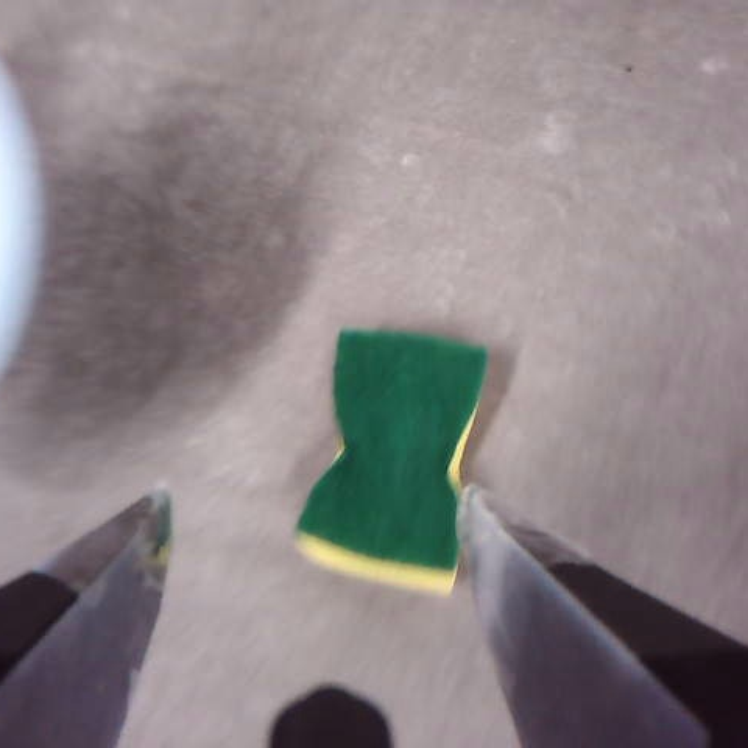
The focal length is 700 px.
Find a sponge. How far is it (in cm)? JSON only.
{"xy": [377, 521], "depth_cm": 28.2}
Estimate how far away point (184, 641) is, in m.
0.32
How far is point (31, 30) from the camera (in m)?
0.49
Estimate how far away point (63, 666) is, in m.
0.09
